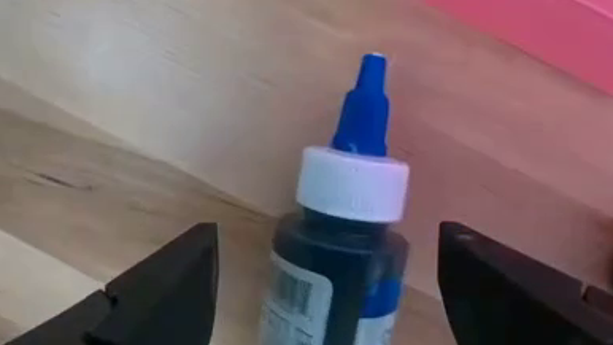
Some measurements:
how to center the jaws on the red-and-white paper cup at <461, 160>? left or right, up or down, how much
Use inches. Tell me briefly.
There isn't a red-and-white paper cup in this view.
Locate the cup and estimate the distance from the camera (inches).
I can't spot any cup.
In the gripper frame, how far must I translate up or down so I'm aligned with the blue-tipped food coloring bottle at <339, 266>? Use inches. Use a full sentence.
In the gripper frame, the blue-tipped food coloring bottle at <339, 266>'s up/down displacement from the approach line is 0.5 in down.
